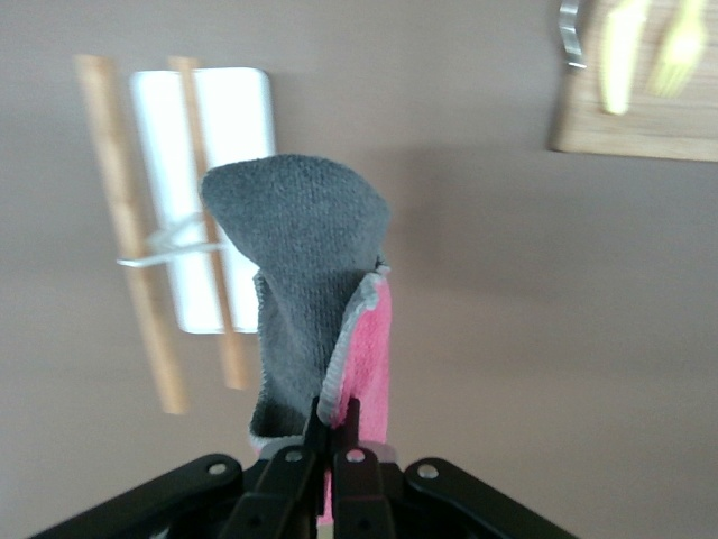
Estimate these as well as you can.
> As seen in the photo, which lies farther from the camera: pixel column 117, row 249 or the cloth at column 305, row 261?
Pixel column 117, row 249.
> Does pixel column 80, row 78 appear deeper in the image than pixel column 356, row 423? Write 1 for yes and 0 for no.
1
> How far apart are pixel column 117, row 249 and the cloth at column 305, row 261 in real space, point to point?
~13.4 in.
